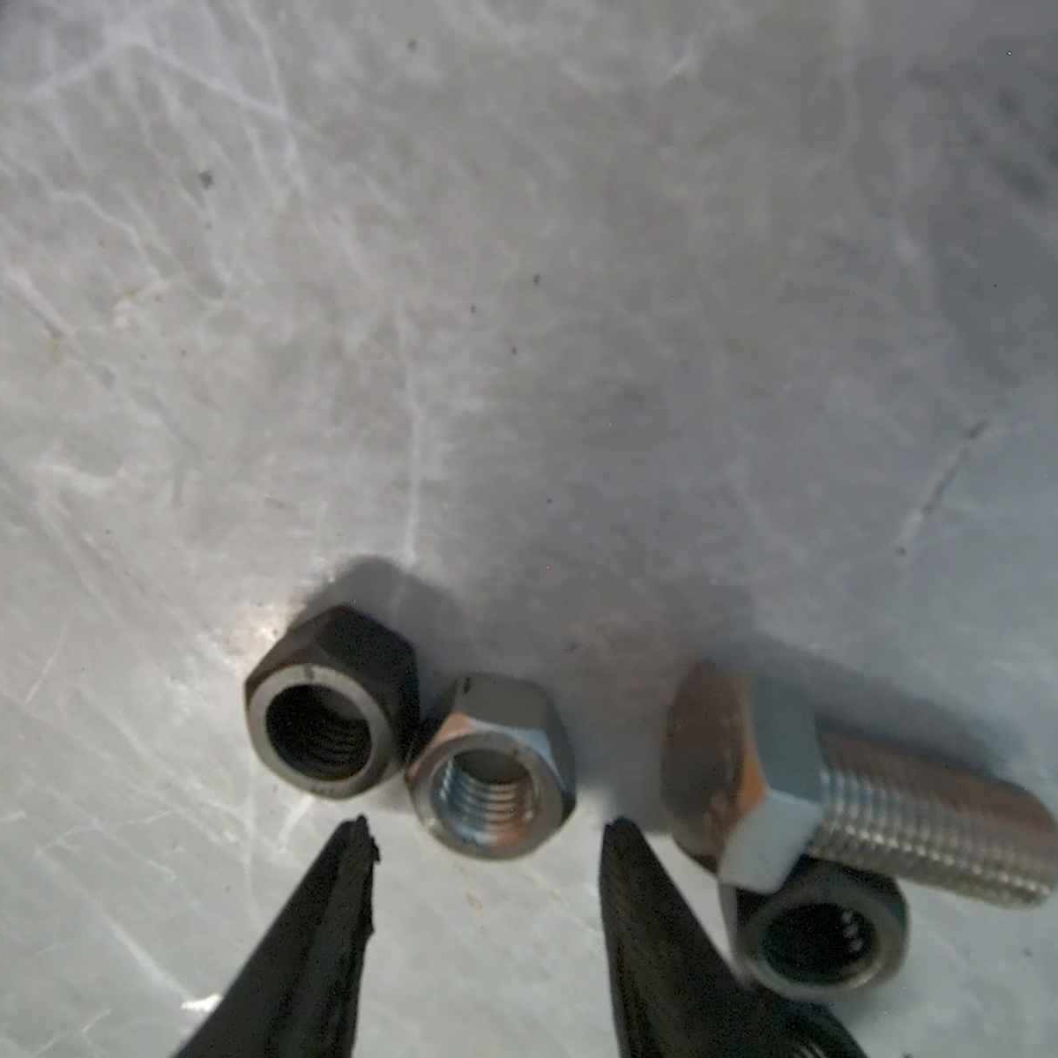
The span of the silver nut at (489, 780) from edge to edge is 23 mm.
In this image, the depth of the silver nut at (489, 780) is roughly 99 mm.
